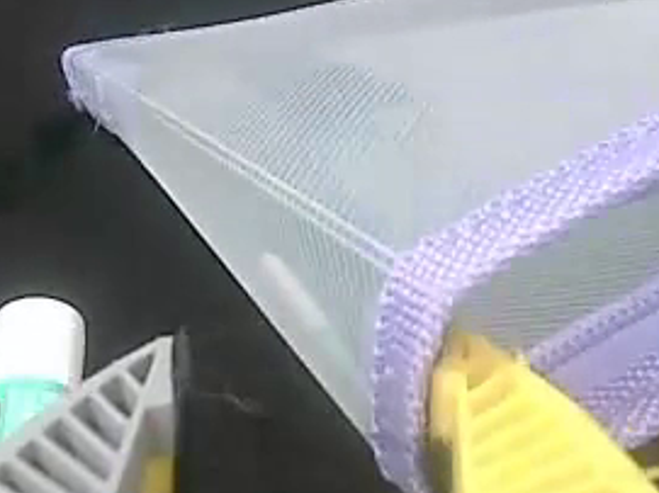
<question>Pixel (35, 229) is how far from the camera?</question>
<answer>0.281 m</answer>
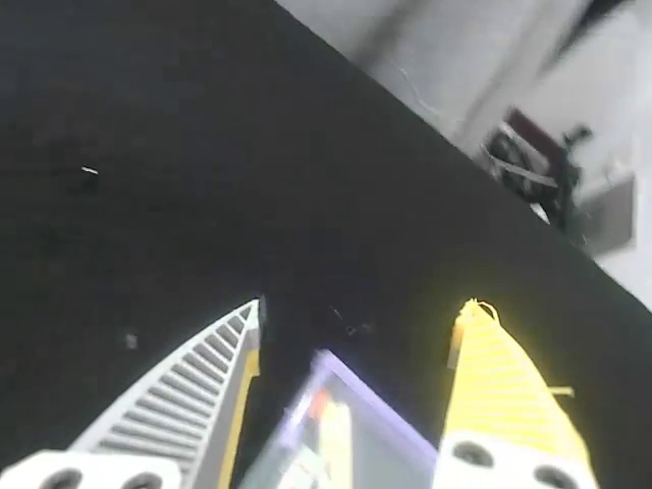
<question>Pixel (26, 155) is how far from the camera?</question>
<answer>0.283 m</answer>
